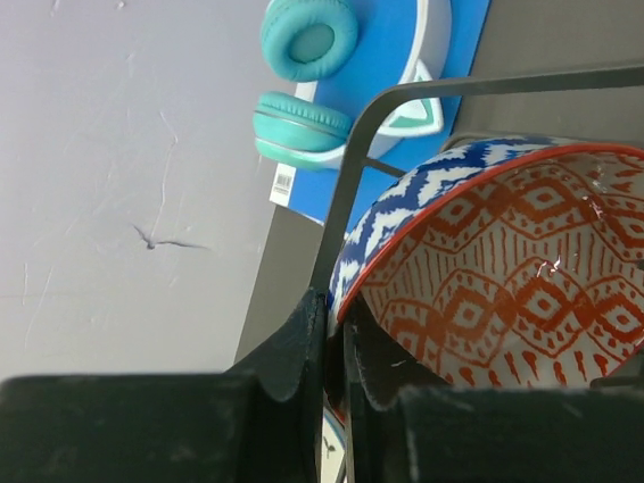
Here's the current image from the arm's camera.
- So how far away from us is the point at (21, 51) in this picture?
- 443 millimeters
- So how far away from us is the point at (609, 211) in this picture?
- 150 millimeters
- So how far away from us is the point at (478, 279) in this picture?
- 167 millimeters
